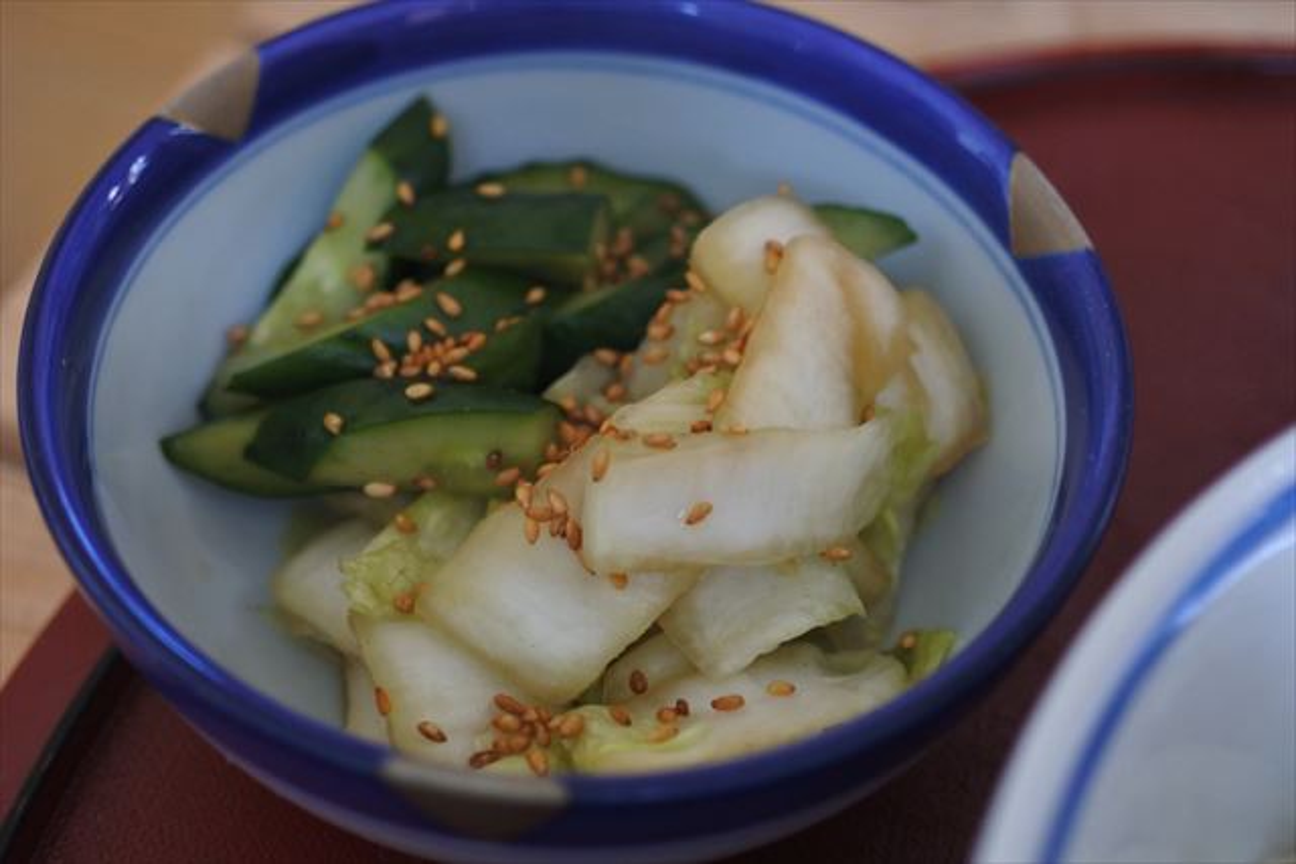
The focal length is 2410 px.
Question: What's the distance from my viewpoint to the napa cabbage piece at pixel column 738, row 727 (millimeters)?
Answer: Roughly 241 mm

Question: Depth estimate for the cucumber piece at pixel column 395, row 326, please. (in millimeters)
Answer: Roughly 279 mm

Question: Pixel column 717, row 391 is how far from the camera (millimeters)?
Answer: Roughly 262 mm

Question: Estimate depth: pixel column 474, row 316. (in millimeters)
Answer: Roughly 282 mm

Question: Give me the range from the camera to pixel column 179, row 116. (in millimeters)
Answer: Roughly 277 mm

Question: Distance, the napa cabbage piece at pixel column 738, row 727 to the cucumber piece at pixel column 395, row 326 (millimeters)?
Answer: Roughly 68 mm

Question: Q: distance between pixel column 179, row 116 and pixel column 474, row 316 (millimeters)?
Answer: Roughly 41 mm

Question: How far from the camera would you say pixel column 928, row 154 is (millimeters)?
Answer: Roughly 282 mm

